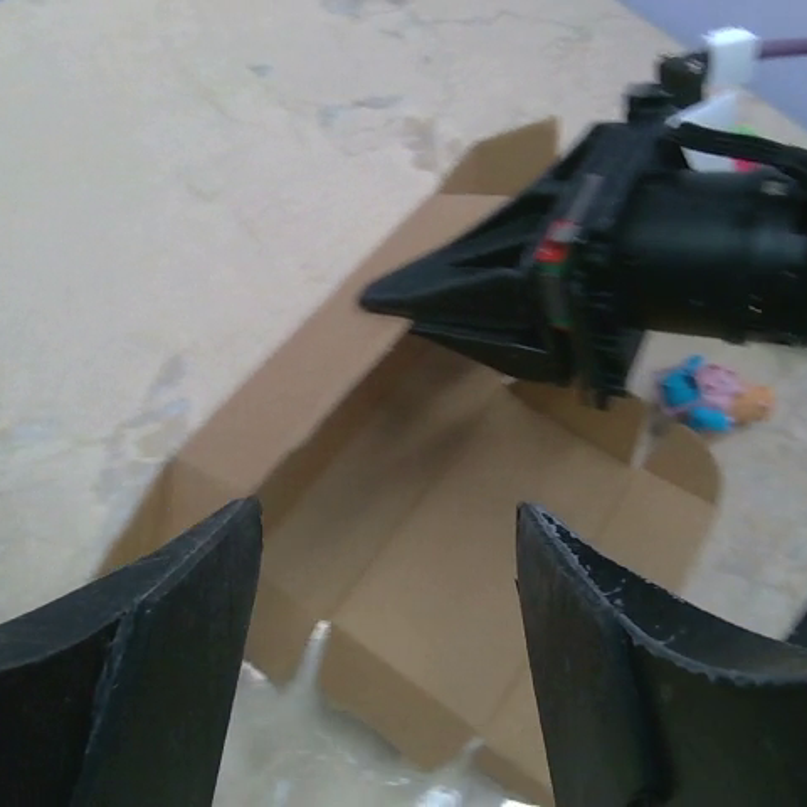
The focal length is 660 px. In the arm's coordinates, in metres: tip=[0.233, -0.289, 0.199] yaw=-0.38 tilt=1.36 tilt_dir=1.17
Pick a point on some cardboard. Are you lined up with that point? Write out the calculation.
Cardboard: pixel (390, 454)
Going straight down, the gripper lands at: (363, 656)
Error right in the image ≈ 0.010 m
Error up in the image ≈ 0.103 m
Image right, in the arm's axes = (cos(yaw), sin(yaw)) = (cos(-0.38), sin(-0.38)) = (0.929, -0.371)
Image up, in the arm's axes = (-sin(yaw), cos(yaw)) = (0.371, 0.929)
Move = error right × image right + error up × image up = 0.010 × (0.929, -0.371) + 0.103 × (0.371, 0.929) = (0.048, 0.092) m
Target = tip + move = (0.233, -0.289) + (0.048, 0.092) = (0.281, -0.197) m
Distance to move = √(0.048² + 0.092²) = 0.104 m
Lined up (within 0.02 m)? 0.104 ≥ 0.02, so no
